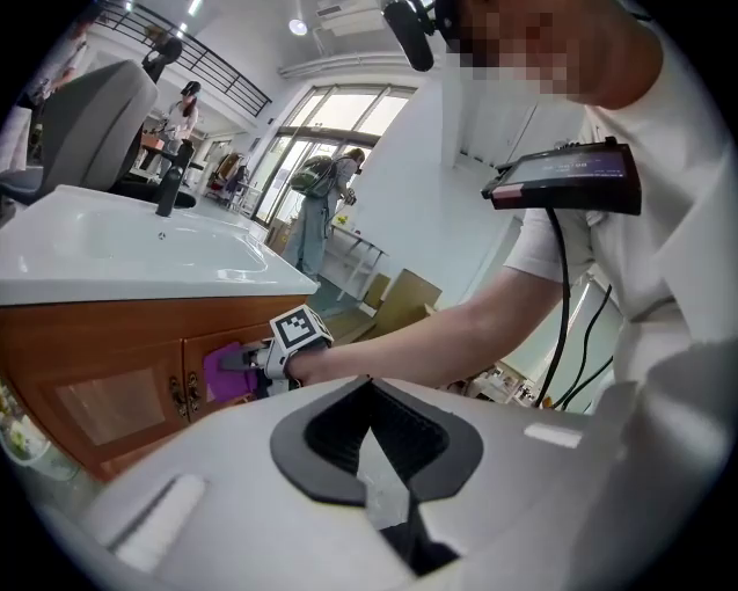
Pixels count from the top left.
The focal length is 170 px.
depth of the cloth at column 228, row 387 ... 0.2 meters
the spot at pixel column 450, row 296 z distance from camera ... 2.4 meters
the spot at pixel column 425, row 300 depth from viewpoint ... 2.5 meters
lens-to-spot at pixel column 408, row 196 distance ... 2.5 meters
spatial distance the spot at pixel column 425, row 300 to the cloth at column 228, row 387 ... 2.5 meters
